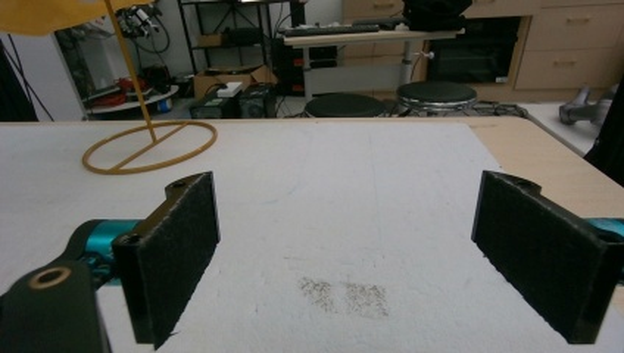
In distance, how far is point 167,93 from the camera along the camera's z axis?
108.87 inches

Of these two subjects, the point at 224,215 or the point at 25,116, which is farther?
the point at 25,116

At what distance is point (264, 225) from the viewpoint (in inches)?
9.81

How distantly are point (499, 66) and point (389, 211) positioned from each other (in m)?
2.742

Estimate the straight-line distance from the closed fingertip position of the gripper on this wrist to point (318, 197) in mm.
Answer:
167

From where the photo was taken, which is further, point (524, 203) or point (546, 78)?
point (546, 78)

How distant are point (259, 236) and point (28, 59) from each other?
7.524ft

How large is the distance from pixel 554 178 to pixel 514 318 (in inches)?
8.65

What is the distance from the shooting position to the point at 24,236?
0.839ft

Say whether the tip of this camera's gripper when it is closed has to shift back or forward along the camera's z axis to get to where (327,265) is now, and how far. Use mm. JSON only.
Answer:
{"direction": "forward", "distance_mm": 95}

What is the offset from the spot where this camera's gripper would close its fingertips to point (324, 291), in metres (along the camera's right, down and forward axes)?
(-0.002, 0.062, 0.077)

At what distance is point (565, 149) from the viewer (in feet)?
1.243

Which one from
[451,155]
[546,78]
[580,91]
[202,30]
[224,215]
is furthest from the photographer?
[202,30]

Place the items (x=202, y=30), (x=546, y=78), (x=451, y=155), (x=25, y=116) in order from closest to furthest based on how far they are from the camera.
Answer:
(x=451, y=155)
(x=25, y=116)
(x=546, y=78)
(x=202, y=30)

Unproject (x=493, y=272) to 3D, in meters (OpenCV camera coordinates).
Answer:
(0.111, 0.059, 0.194)

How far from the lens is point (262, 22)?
9.712 feet

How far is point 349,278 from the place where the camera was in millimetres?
197

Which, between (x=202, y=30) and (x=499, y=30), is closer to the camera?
(x=499, y=30)

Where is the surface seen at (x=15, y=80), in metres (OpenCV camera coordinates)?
(-1.056, -0.340, 1.131)

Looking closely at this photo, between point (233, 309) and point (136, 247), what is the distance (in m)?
0.135

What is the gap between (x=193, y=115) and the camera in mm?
1599

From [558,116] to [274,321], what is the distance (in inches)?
98.28

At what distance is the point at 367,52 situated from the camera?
2.308 metres

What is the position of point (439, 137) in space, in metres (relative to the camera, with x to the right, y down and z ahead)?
(0.151, -0.045, 0.380)

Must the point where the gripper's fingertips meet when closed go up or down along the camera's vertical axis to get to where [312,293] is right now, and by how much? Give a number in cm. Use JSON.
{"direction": "down", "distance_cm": 6.3}

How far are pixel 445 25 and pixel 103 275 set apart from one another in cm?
164.1

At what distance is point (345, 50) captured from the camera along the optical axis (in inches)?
92.38
